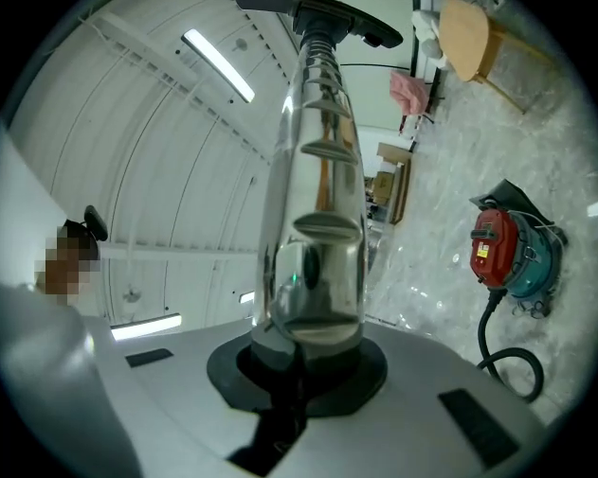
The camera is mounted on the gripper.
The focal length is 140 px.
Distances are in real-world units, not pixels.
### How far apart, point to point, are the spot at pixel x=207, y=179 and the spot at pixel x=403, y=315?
Close to 3.20 meters.

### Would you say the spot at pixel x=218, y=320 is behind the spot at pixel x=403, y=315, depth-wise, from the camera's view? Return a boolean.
True

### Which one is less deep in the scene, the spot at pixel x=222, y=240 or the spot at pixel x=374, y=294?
The spot at pixel x=222, y=240 is closer.

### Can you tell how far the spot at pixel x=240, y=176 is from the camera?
2.14 meters from the camera.

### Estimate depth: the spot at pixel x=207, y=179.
Approximately 1.66 meters.

